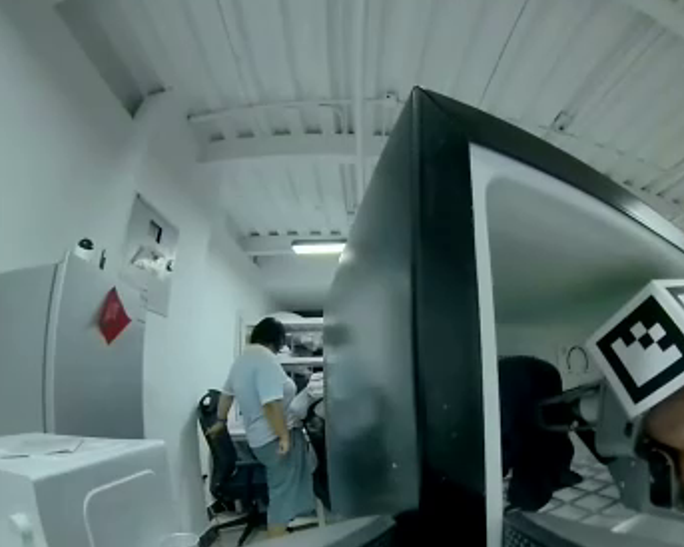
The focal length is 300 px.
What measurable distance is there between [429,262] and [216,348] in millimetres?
3200

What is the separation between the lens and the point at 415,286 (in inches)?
3.70

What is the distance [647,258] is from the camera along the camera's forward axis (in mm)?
132

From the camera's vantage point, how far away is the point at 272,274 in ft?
14.134

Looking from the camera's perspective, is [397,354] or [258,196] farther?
[258,196]

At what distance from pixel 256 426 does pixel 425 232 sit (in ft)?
6.324

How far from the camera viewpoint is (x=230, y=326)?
3.371m

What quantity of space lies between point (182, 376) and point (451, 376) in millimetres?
2601

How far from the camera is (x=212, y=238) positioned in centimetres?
304.6

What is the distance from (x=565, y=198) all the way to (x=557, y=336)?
11.81 inches

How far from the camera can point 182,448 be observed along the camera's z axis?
204.3cm

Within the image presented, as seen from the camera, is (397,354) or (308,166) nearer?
(397,354)

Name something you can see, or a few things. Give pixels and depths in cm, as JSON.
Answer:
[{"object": "cloth", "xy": [529, 430], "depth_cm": 20.7}]

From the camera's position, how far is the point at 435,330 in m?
0.086

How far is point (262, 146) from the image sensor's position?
248.6cm

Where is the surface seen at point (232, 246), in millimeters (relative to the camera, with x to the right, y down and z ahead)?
(-1200, -316, 3521)

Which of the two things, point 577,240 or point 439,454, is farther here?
point 577,240

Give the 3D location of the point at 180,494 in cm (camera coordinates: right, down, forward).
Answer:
(-130.3, 145.3, 183.7)
